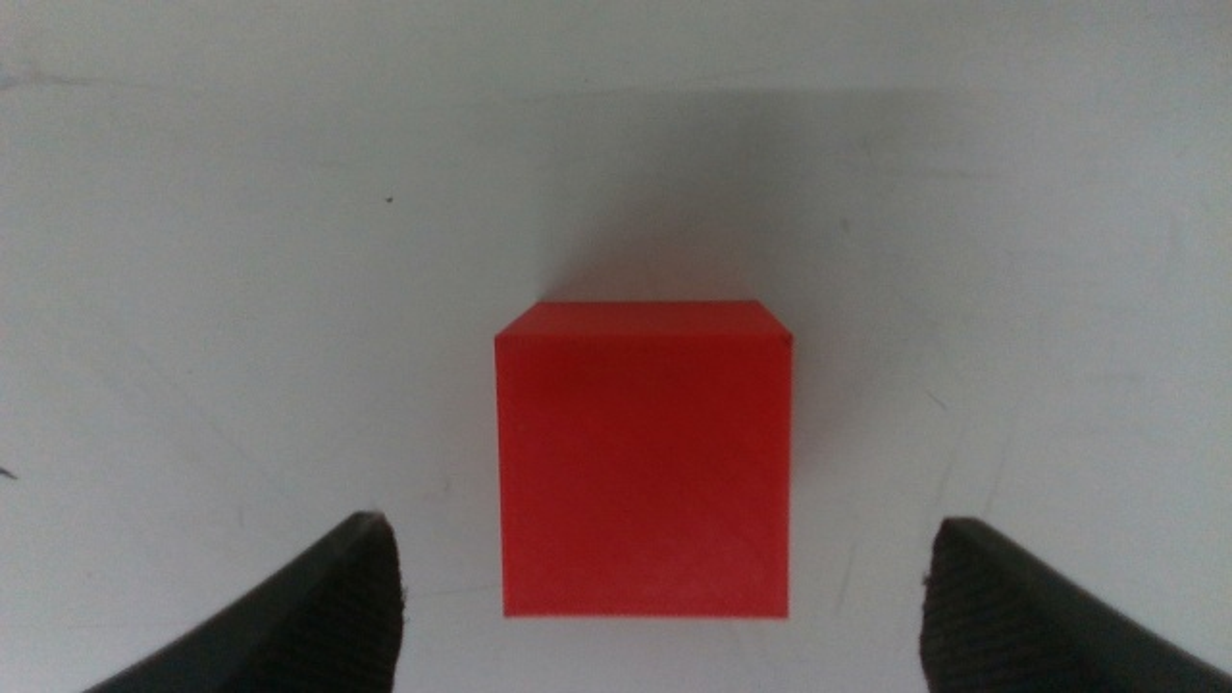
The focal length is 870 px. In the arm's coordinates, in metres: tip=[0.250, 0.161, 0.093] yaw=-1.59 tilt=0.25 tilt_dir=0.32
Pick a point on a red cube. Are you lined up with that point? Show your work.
Red cube: pixel (645, 459)
Going straight down, the gripper lands at: (670, 508)
Offset right in the picture ~ -0.005 m
Offset up in the picture ~ 0.009 m
Picture right, in the arm's axes = (cos(yaw), sin(yaw)) = (cos(-1.59), sin(-1.59)) = (-0.019, -1.000)
Picture up, in the arm's axes = (-sin(yaw), cos(yaw)) = (1.000, -0.019)
Move = offset right * picture right + offset up * picture up = -0.005 * (-0.019, -1.000) + 0.009 * (1.000, -0.019) = (0.009, 0.005) m
Goal = tip + move = (0.250, 0.161) + (0.009, 0.005) = (0.259, 0.166) m
Distance to move = sqrt(0.009**2 + 0.005**2) = 0.010 m
Lined up (within 0.02 m)? 0.010 < 0.02, so yes
